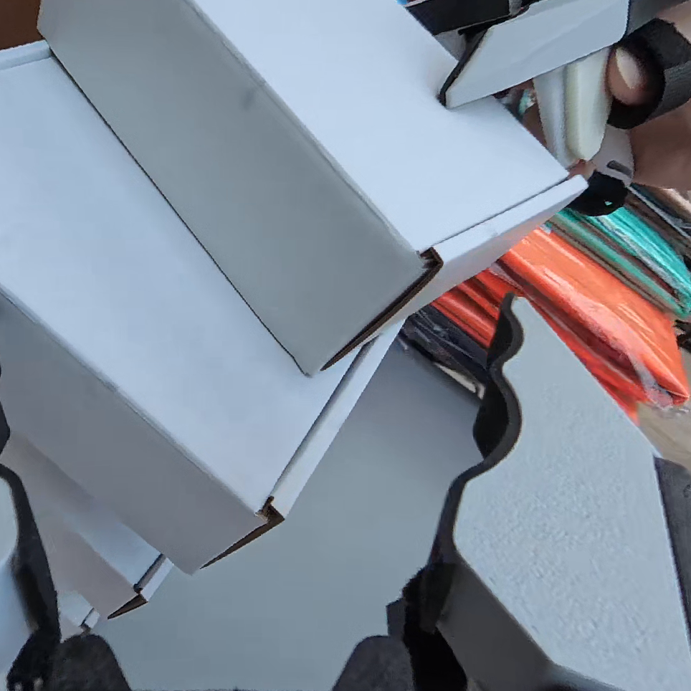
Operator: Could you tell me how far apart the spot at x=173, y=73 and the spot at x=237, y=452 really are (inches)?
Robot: about 4.2 inches
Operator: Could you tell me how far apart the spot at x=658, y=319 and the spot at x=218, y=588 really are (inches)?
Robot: about 26.0 inches
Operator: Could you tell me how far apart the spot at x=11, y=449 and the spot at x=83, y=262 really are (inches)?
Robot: about 3.8 inches
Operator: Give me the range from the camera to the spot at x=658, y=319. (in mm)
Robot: about 838 millimetres
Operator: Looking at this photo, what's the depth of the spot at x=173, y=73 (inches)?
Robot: about 6.1 inches
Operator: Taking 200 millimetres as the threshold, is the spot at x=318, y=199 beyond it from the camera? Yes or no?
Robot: no
